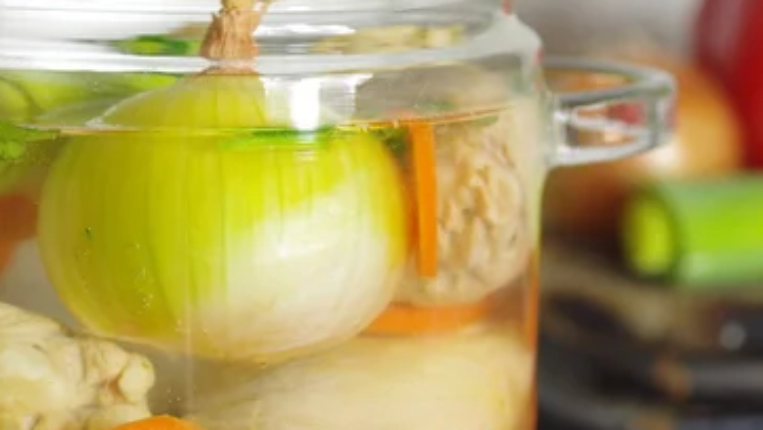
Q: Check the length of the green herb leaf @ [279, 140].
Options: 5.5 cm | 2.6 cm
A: 2.6 cm
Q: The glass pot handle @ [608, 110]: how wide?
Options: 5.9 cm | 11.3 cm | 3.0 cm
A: 3.0 cm
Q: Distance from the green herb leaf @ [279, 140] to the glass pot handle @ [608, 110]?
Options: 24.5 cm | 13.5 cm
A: 13.5 cm
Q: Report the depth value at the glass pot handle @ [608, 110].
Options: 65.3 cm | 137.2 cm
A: 65.3 cm
